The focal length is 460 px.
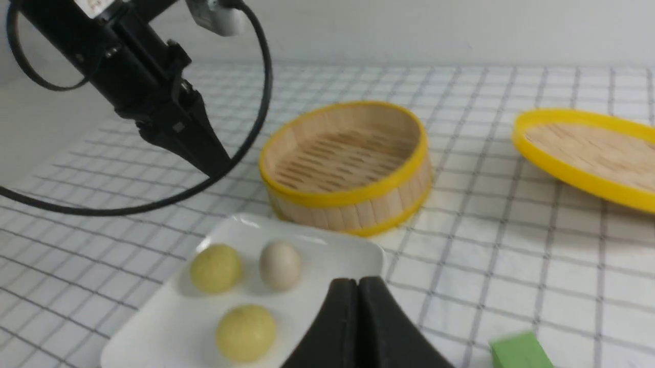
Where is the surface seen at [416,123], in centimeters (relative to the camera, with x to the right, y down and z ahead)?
(10.3, -8.9, 59.9)

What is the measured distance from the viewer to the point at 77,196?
0.797 metres

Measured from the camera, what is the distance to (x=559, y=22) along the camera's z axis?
72.9 cm

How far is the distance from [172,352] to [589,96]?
2.134ft

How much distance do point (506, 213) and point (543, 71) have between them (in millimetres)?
355

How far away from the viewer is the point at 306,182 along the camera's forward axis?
1.993 ft

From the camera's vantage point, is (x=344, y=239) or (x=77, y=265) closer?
(x=344, y=239)

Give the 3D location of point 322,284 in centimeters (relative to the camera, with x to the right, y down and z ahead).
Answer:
(-1.6, 9.9, 49.7)

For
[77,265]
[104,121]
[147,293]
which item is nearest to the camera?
[147,293]

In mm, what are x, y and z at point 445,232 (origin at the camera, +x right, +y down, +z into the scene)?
(125, 46, 533)

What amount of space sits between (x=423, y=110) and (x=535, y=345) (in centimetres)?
47.2

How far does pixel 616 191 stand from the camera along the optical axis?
0.416 metres

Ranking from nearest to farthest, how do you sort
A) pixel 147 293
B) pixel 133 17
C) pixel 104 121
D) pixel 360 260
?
pixel 133 17 < pixel 360 260 < pixel 147 293 < pixel 104 121

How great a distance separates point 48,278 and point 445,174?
54.9 cm

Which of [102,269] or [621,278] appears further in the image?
[102,269]

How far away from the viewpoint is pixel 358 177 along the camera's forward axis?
0.599m

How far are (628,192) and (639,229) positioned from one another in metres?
0.093

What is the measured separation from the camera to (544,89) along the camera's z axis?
726 millimetres

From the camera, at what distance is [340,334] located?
8.7cm

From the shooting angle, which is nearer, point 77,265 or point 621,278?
point 621,278

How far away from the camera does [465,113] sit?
0.727m

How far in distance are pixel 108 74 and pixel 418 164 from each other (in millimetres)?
341

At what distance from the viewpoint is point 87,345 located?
0.511 meters
